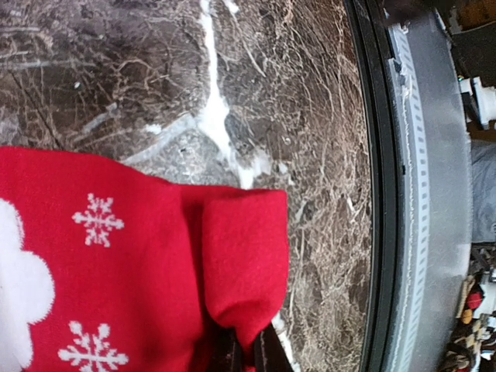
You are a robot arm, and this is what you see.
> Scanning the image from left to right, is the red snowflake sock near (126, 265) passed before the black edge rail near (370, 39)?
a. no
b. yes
b. yes
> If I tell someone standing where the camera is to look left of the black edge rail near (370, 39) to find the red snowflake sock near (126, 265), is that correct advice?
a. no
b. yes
b. yes
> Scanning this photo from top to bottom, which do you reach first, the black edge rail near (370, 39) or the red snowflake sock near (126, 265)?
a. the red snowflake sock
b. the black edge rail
b. the black edge rail
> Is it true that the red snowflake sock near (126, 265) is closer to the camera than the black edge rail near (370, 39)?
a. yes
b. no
a. yes
